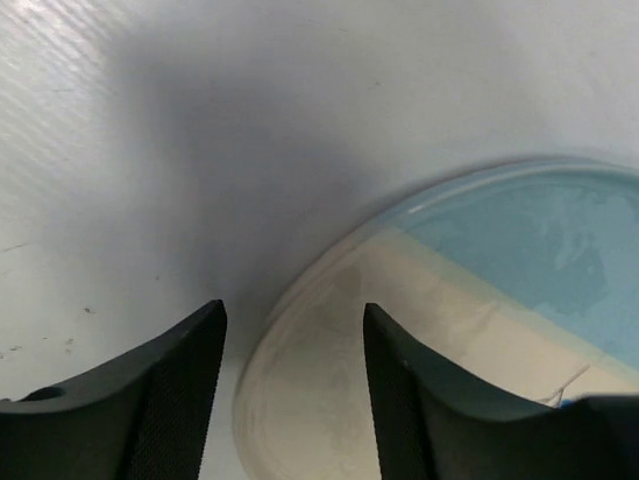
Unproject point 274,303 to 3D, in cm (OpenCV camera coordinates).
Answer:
(-1.6, 2.3, 16.3)

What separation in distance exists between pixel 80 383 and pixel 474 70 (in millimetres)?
126

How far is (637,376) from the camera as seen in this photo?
0.745 feet

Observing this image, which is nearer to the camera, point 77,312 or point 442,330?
point 77,312

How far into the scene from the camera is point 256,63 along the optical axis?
121mm

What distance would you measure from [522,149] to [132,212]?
0.124 meters

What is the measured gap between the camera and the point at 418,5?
12.0 centimetres

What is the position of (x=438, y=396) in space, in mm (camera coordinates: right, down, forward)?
(19, 26, 74)

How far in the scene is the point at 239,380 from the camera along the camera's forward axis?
7.00 inches

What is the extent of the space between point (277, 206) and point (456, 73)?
0.065 m

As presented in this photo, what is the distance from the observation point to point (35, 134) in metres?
0.119

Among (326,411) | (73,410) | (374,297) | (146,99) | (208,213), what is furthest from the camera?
(326,411)

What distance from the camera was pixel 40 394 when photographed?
0.234ft

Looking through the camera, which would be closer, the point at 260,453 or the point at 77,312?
the point at 77,312

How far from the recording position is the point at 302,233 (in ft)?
0.491

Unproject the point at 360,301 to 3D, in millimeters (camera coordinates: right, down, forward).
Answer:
(15, 22, 165)

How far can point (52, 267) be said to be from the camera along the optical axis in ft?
0.457

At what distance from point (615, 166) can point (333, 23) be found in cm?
11.0

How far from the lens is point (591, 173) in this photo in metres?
0.157

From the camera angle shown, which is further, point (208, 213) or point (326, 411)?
point (326, 411)

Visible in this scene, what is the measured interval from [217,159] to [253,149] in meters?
0.011

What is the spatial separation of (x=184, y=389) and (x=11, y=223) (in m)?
0.078

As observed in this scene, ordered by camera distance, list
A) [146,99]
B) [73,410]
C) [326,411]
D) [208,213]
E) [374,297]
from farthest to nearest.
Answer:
[326,411]
[374,297]
[208,213]
[146,99]
[73,410]
